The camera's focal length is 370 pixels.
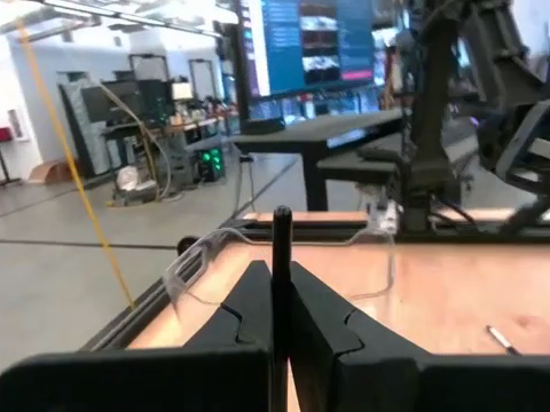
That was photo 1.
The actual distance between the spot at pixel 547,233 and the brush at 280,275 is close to 68 centimeters.
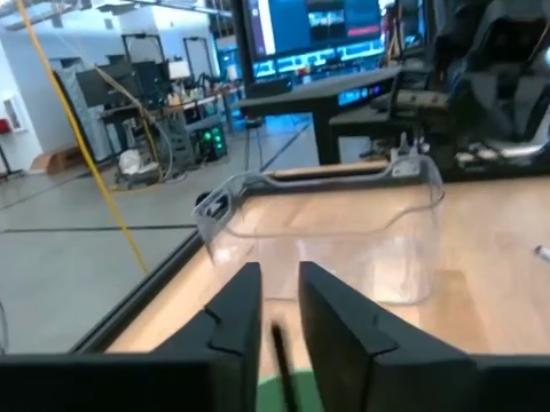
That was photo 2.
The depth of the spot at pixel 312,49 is 128 centimeters.
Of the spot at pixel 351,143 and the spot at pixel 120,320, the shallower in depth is the spot at pixel 120,320.
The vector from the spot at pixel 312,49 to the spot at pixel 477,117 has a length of 105 centimeters.
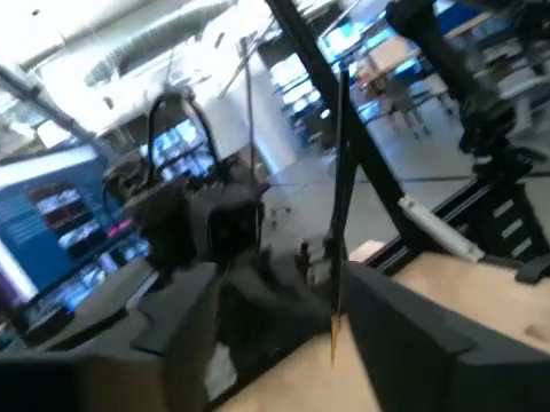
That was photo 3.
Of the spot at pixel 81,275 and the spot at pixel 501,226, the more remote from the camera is the spot at pixel 81,275.
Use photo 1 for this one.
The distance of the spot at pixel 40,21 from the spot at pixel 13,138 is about 177 centimeters.
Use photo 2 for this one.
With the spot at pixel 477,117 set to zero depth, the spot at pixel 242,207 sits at 35 centimeters.
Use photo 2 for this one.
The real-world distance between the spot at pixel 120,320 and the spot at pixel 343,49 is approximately 129 centimeters.
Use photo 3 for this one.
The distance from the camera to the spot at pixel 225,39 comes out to 458 centimeters.
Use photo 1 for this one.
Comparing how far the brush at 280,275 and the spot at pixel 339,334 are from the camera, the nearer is the spot at pixel 339,334.
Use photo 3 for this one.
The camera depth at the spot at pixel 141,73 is 433 centimeters.
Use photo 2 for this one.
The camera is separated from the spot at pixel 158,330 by 39 centimeters.
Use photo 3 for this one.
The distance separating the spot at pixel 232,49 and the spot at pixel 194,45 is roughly 49 centimeters.
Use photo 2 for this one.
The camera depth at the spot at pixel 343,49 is 139 centimeters.
